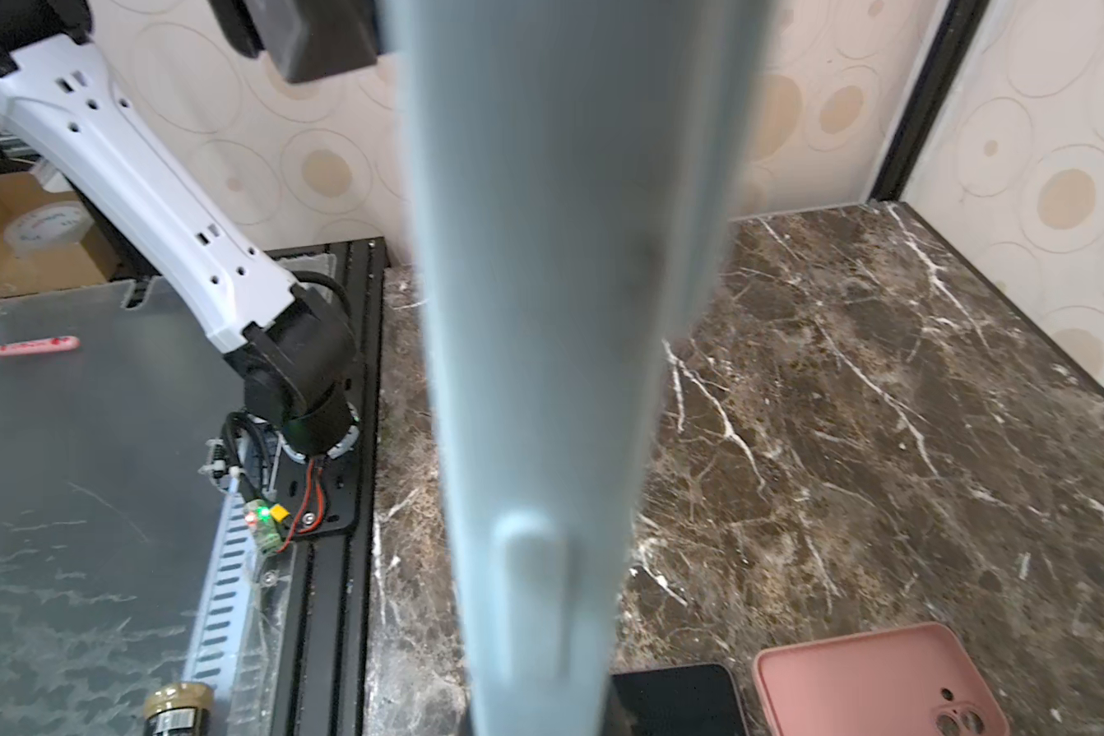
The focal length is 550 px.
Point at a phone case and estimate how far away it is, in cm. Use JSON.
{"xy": [885, 697], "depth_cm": 37.5}
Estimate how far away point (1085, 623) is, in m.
0.405
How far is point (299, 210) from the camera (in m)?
0.707
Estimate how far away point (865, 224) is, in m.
0.733
